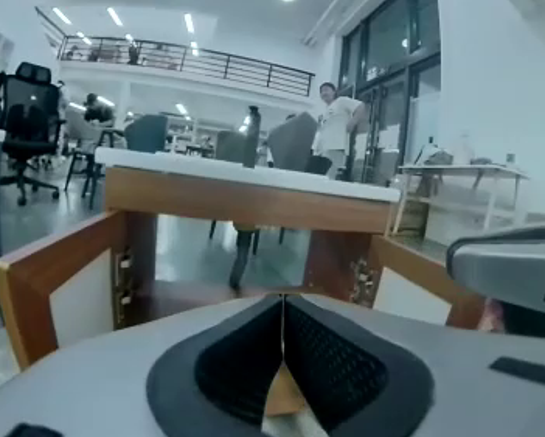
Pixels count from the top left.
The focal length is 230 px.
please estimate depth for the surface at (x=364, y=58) It's roughly 4444 mm from the lens.
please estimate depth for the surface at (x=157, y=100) It's roughly 5612 mm from the lens.
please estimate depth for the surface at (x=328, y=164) It's roughly 2039 mm from the lens.
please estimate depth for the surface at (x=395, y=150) It's roughly 3564 mm from the lens.
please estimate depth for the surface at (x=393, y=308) It's roughly 429 mm from the lens.
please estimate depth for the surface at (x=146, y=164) It's roughly 378 mm from the lens.
